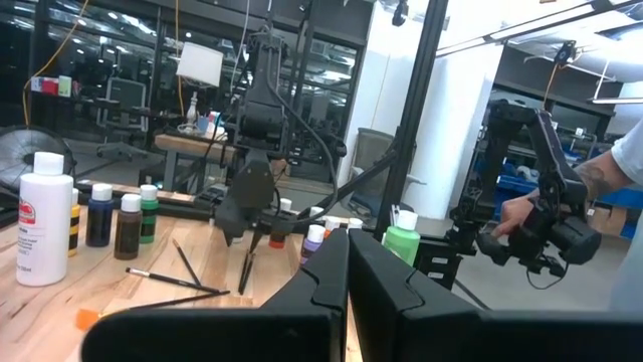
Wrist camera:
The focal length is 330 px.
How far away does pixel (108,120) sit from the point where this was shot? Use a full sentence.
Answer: In camera coordinates, pixel (108,120) has a depth of 173.2 inches.
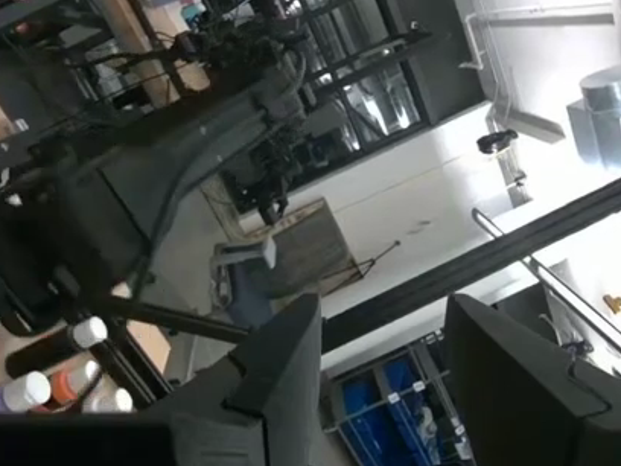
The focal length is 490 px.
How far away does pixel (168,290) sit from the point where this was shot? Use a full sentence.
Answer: In camera coordinates, pixel (168,290) has a depth of 114.9 inches.
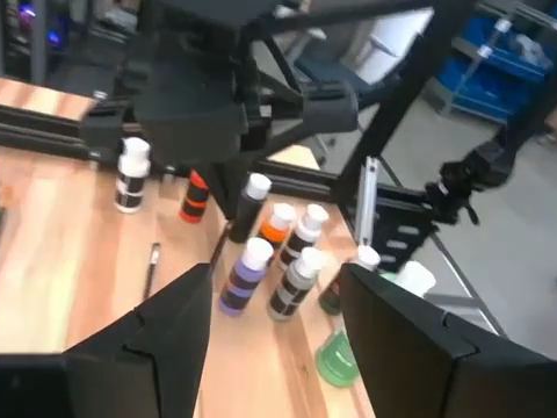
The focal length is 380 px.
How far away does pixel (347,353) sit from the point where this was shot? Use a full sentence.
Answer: In camera coordinates, pixel (347,353) has a depth of 15.0 inches.
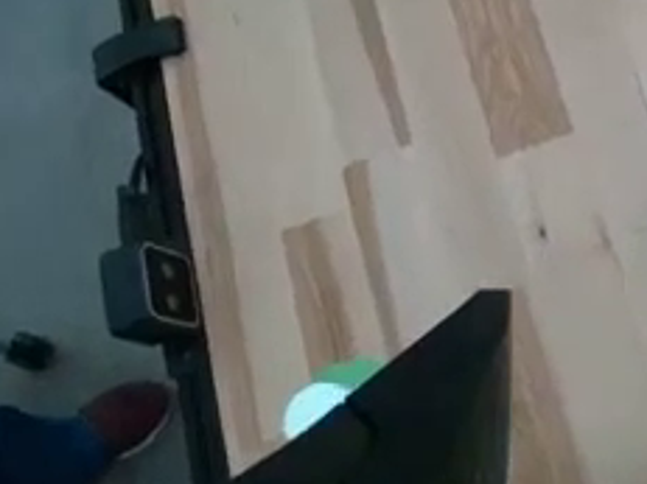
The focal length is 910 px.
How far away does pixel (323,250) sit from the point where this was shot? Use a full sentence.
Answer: In camera coordinates, pixel (323,250) has a depth of 20.9 inches.
